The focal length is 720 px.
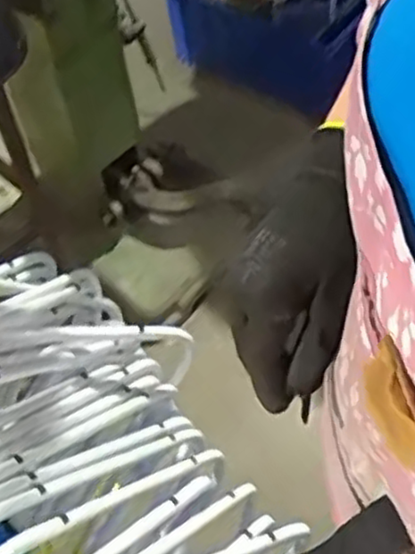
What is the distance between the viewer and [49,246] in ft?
5.111

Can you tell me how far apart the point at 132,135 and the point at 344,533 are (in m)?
1.272

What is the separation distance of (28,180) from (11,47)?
0.375m

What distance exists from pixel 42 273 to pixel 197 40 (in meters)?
1.336

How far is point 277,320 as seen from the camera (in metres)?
0.405

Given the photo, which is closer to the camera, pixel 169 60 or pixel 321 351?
pixel 321 351

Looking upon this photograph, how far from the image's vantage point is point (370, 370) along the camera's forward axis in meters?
0.275

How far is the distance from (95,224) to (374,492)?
1.276 metres

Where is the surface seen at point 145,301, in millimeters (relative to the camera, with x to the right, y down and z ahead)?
(-138, 53, 1641)

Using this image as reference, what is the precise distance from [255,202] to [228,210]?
0.266 ft

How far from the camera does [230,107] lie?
2.217 metres

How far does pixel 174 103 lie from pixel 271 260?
187.3 cm

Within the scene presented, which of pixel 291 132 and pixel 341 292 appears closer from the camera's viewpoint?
pixel 341 292

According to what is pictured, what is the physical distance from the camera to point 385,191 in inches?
9.60

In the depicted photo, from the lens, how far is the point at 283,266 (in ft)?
1.325

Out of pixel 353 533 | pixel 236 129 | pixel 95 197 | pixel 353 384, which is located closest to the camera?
pixel 353 384

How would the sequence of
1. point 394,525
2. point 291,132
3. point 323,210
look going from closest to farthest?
point 323,210
point 394,525
point 291,132

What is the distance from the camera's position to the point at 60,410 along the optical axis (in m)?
0.872

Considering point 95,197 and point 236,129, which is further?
point 236,129

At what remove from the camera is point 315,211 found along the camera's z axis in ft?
1.323

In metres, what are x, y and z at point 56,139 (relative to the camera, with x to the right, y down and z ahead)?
(-0.309, -0.282, 1.473)

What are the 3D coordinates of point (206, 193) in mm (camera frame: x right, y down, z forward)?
(-2, -203, 1726)

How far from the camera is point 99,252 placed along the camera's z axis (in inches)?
66.32
